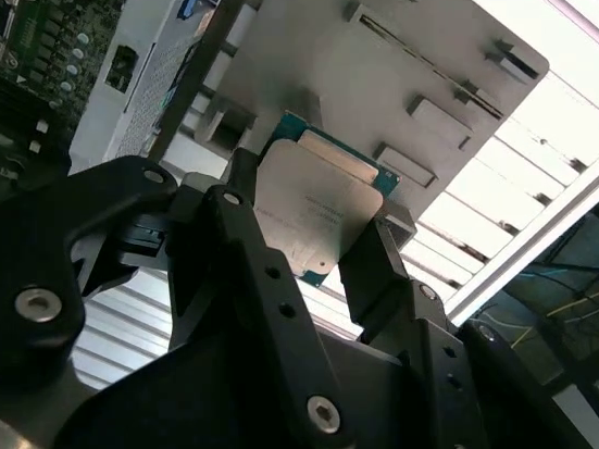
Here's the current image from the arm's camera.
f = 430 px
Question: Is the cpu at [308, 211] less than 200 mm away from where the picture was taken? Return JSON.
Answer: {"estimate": true}

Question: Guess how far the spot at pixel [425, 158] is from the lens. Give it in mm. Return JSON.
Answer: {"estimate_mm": 379}

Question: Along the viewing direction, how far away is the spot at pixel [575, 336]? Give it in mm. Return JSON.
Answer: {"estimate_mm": 1581}

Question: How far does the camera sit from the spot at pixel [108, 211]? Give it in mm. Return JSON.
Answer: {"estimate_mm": 84}

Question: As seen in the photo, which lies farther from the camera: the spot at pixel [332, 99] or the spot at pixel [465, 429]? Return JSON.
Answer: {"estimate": "spot at pixel [332, 99]"}

